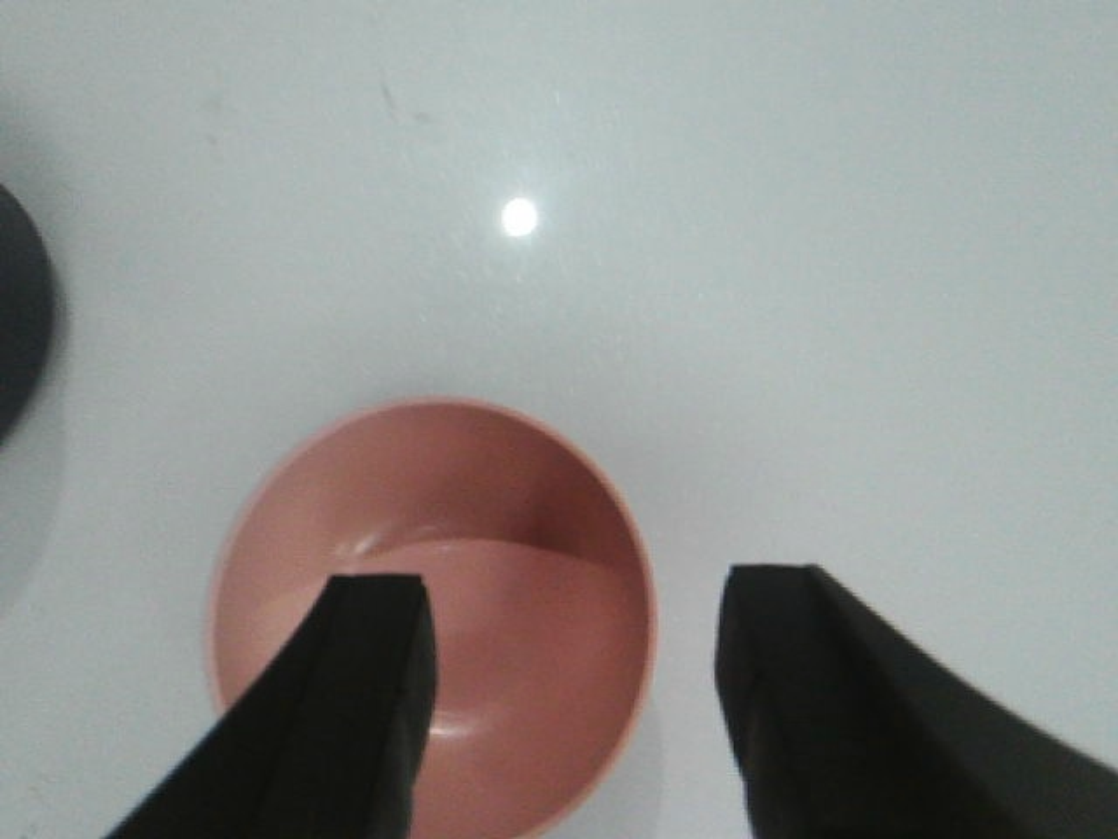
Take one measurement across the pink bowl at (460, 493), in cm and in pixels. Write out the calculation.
Real span ≈ 13.1 cm
Edges: (265, 483), (625, 733)
Span in the image = √((625 - 265)² + (733 - 483)²) = 438 px
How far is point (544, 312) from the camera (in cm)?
34.0
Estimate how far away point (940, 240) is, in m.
0.347
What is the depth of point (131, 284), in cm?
34.8
